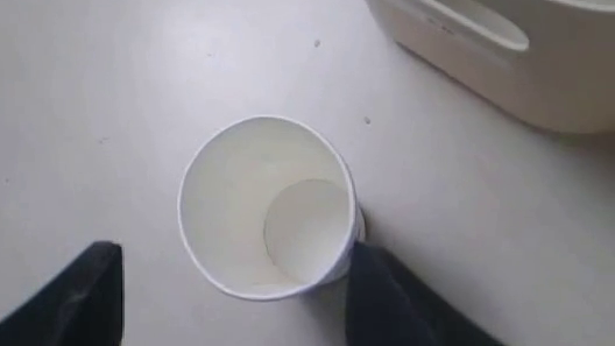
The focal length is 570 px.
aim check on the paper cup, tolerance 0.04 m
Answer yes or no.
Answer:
no
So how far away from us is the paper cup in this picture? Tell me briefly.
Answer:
Estimated at 0.315 m.
